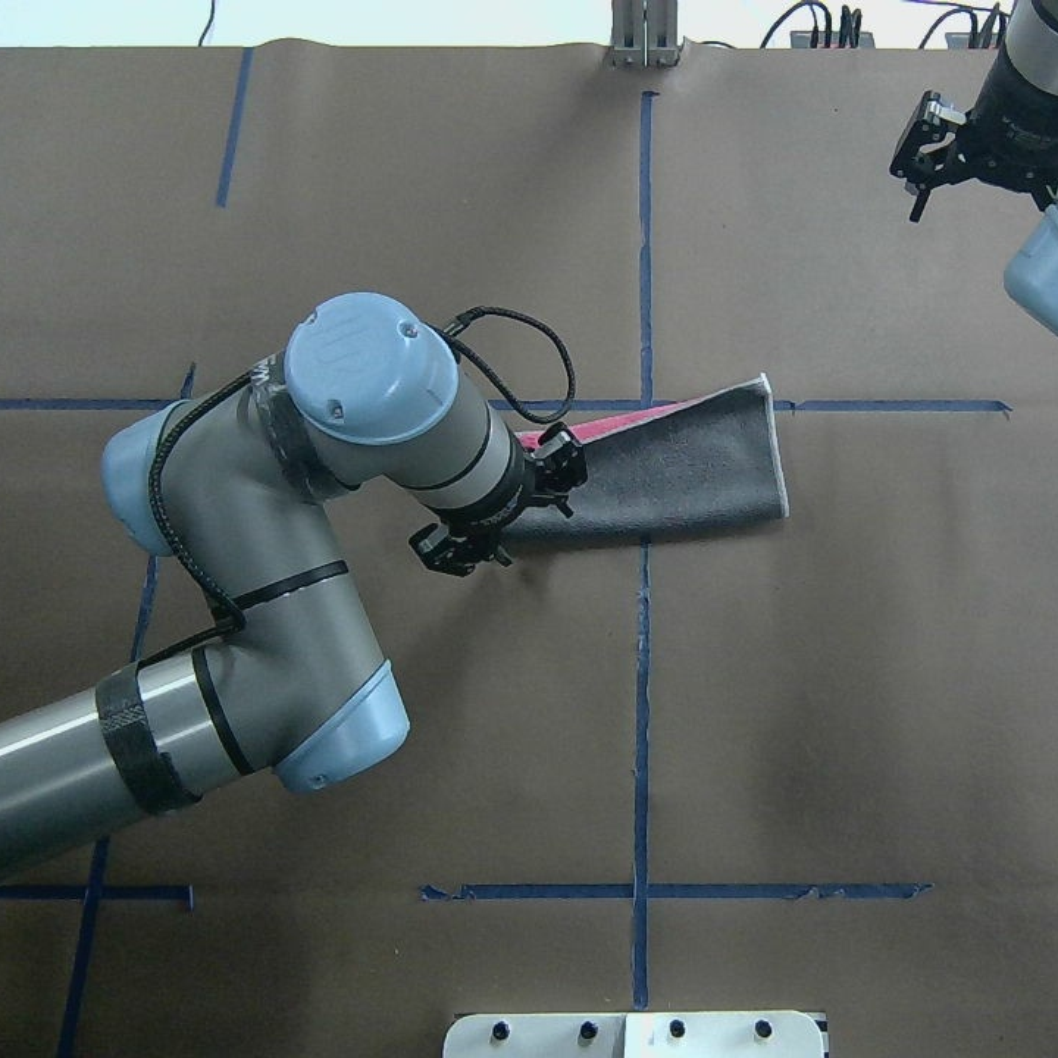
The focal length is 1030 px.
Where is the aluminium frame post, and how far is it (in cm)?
(644, 33), 99.2 cm
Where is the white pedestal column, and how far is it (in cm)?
(629, 1033), 68.6 cm
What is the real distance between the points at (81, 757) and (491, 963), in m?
0.34
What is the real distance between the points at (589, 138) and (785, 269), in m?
0.23
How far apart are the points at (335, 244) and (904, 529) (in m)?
0.58
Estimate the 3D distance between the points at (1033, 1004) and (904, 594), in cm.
31.2
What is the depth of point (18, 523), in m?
0.85
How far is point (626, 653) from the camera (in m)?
0.82
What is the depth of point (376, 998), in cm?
73.0
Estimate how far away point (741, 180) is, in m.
0.98
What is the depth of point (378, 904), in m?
0.75
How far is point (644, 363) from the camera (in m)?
0.91
